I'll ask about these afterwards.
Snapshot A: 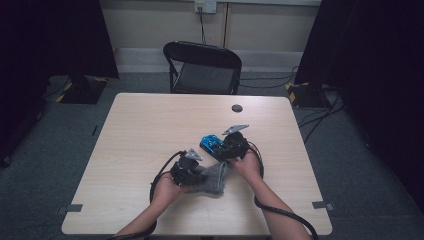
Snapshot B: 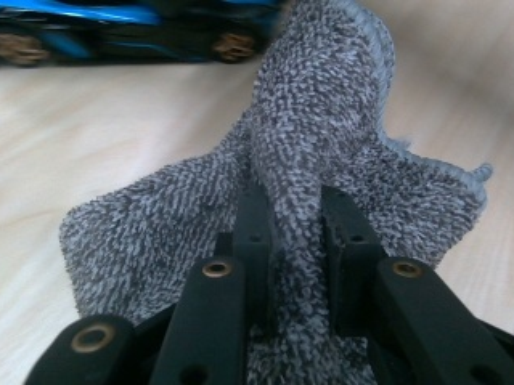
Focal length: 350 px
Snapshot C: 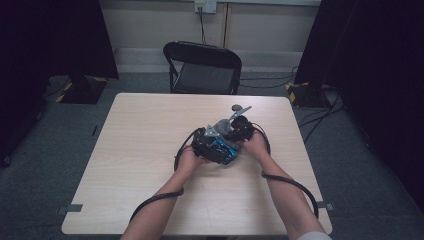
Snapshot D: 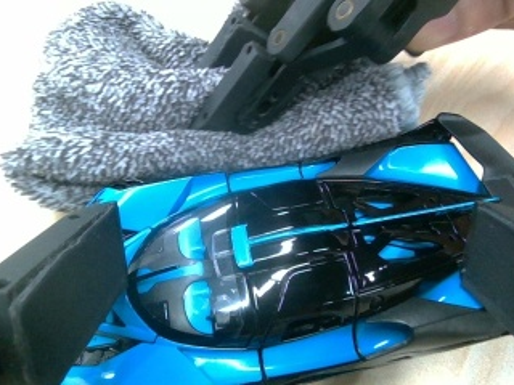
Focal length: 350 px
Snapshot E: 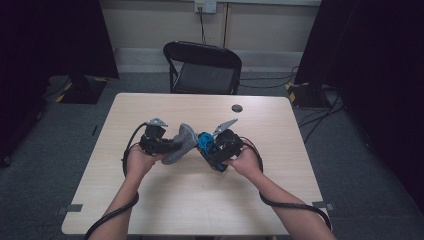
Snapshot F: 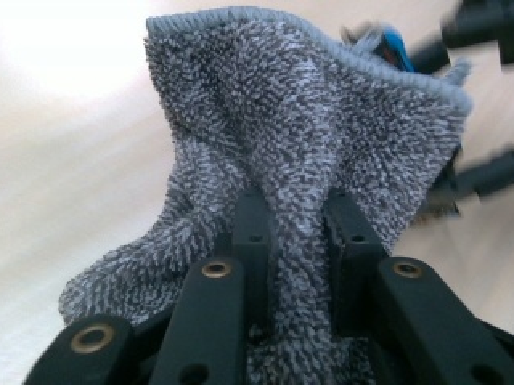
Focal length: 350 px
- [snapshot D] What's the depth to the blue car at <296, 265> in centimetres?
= 8.7
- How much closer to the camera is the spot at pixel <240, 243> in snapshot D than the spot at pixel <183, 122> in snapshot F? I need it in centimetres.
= 2.0
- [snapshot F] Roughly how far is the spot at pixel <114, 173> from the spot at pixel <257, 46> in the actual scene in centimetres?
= 14.9
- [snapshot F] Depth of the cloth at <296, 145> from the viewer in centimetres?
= 9.4
